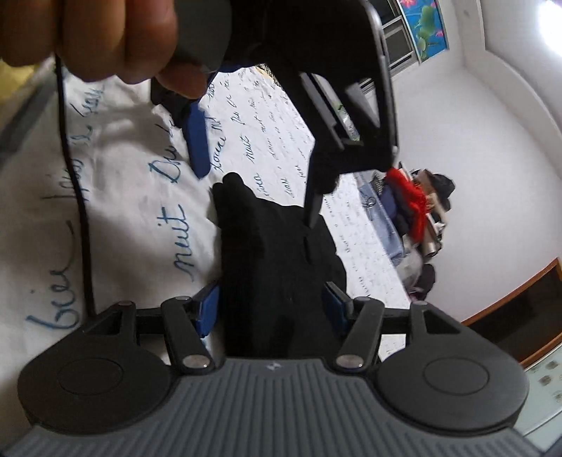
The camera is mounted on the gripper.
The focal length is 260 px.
Query: Estimate the camera's range to the spot at pixel (340, 165). Answer in centimetres. Answer in JSON.
Result: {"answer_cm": 13.2}
Query: Let me know the depth of the spot at pixel (237, 280). Answer in centimetres. Answer in JSON.
Result: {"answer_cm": 16.2}
Query: At what distance from the camera does the spot at pixel (410, 110) appear, in centimetres? Answer in JSON.
Result: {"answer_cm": 274.5}
Query: Length of the straight line joining the spot at pixel (237, 280) and the spot at pixel (150, 285), in centimetres? Answer in JSON.
Result: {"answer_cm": 5.8}
Query: In terms of distance from the camera, does the spot at pixel (433, 257) exceed the spot at pixel (415, 333)? Answer in JSON.
Result: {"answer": true}
Query: Determine whether the spot at pixel (150, 285) or the spot at pixel (473, 175) is closer to the camera. Answer in JSON.
Result: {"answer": "spot at pixel (150, 285)"}
